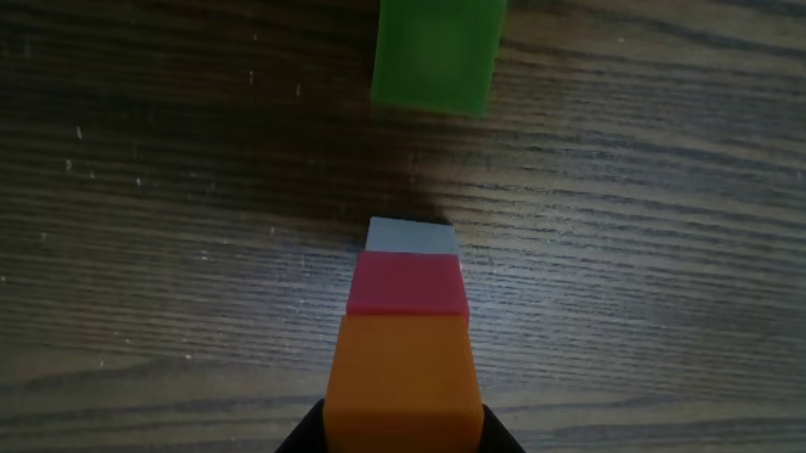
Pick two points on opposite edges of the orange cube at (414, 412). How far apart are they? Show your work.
True size ≈ 2.7 cm
Edges: (324, 412), (482, 412)
Apparent size = 482 - 324 = 158 px
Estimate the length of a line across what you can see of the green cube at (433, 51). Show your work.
True size ≈ 2.5 cm
Edges: (378, 45), (495, 58)
Apparent size = √((495 - 378)² + (58 - 45)²) = 118 px
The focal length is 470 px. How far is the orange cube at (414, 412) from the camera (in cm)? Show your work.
Distance from the camera = focal length × true size / apparent size = 470 × 2.7 / 158 = 8.0 cm
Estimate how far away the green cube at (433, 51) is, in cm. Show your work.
Distance from the camera = focal length × true size / apparent size = 470 × 2.5 / 118 = 10.0 cm
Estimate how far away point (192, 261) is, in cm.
14.9
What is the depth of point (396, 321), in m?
0.099
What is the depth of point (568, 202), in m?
0.140
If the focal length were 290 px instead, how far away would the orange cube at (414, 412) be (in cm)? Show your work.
Distance from the camera = focal length × true size / apparent size = 290 × 2.7 / 158 = 5.0 cm
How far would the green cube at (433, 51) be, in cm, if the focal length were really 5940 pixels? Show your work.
Distance from the camera = focal length × true size / apparent size = 5940 × 2.5 / 118 = 125.8 cm
